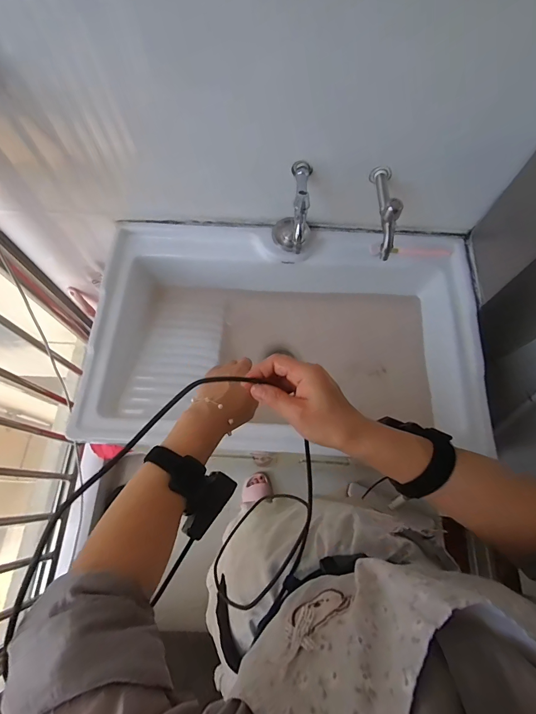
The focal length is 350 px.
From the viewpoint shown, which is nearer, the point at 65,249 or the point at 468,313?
the point at 468,313

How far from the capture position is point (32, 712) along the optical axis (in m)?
0.194

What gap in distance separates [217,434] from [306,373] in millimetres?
136

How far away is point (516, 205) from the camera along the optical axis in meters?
0.676

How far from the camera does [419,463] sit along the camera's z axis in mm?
311

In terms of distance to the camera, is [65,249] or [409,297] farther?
[65,249]

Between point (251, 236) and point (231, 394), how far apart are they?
49.3 centimetres

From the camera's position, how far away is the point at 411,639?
0.203 metres

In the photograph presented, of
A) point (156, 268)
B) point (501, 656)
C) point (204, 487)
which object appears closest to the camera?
point (501, 656)

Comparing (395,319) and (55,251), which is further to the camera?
(55,251)

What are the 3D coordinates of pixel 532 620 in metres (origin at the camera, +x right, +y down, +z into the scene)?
(0.181, 0.180, 0.237)

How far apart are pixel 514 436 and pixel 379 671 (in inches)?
34.89

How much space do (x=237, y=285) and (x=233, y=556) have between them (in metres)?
0.600

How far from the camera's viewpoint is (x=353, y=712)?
19.3 cm

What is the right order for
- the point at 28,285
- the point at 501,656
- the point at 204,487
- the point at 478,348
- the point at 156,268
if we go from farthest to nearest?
1. the point at 28,285
2. the point at 156,268
3. the point at 478,348
4. the point at 204,487
5. the point at 501,656

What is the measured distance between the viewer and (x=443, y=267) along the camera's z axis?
0.837 metres

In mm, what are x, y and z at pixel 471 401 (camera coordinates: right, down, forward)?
(399, 87, 680)

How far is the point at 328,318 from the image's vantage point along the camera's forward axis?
87.7cm

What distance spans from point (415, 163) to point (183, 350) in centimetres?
71.8

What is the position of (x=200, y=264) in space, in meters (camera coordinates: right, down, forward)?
(-0.164, -0.224, 0.843)

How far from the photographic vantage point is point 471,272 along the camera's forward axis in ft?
2.606

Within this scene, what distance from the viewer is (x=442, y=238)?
82.7 cm

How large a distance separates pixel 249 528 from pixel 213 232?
0.630 metres
